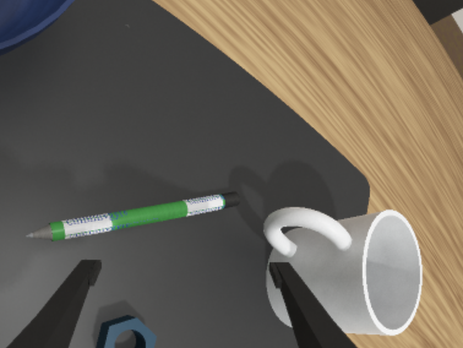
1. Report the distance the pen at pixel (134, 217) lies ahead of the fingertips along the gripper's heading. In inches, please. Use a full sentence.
Only counting the approach direction, the pen at pixel (134, 217) is forward of the fingertip plane by 1.4 in.
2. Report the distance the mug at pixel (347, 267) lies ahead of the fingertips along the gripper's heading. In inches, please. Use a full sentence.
Only counting the approach direction, the mug at pixel (347, 267) is forward of the fingertip plane by 0.7 in.
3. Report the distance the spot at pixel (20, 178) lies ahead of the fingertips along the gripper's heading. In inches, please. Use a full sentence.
Only counting the approach direction, the spot at pixel (20, 178) is forward of the fingertip plane by 1.0 in.
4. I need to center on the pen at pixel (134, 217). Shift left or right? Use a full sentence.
The pen at pixel (134, 217) is positioned to the gripper's left.
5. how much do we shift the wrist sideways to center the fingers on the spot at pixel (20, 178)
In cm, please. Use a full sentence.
The horizontal offset in the image from the tool tip to the spot at pixel (20, 178) is 8.3 cm left.
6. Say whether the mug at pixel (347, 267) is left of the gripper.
No.
